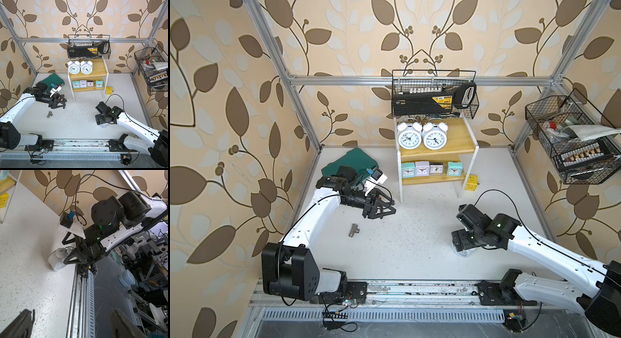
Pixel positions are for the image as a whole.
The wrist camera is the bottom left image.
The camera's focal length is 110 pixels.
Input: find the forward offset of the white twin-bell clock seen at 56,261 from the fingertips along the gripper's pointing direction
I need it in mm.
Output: 276
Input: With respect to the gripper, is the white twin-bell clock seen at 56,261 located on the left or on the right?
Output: left
